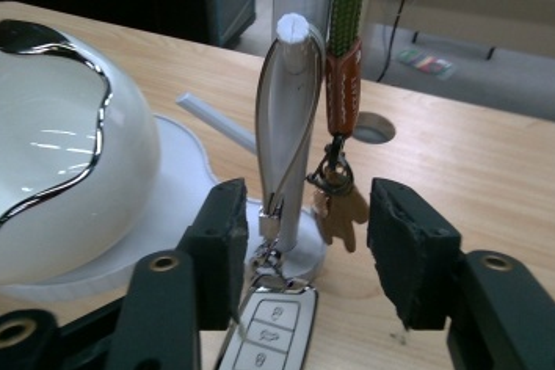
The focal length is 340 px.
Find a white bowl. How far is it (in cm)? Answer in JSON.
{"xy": [54, 145], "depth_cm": 21.5}
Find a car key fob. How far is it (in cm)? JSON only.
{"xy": [267, 342], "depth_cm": 16.0}
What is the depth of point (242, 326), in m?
0.162
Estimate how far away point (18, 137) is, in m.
0.211
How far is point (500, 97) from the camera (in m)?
1.625
